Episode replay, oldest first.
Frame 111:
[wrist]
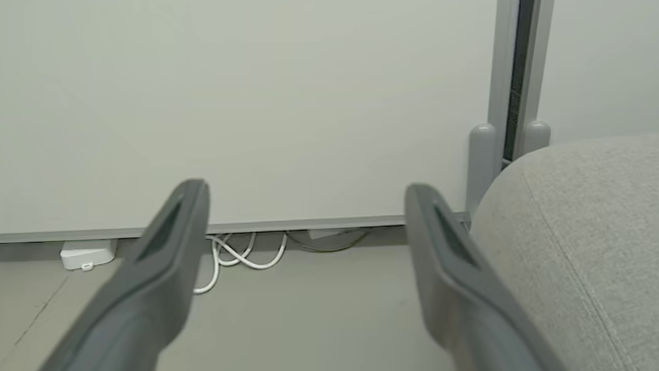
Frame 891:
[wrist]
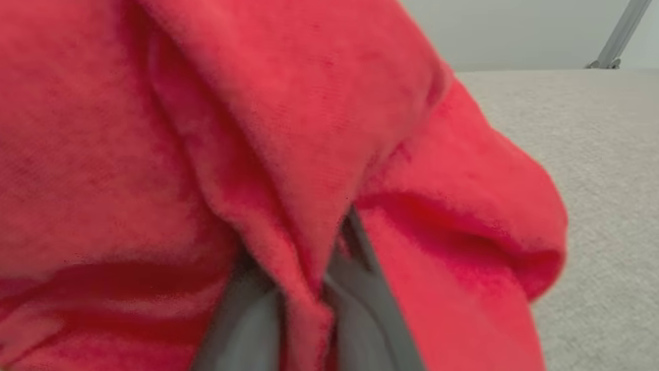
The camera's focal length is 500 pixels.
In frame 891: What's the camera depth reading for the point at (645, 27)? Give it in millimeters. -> 990 mm
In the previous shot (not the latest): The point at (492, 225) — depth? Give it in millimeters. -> 471 mm
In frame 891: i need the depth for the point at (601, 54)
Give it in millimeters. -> 1085 mm
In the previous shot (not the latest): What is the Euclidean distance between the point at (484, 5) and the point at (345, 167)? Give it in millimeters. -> 317 mm
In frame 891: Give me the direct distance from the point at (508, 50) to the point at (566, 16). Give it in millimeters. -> 139 mm
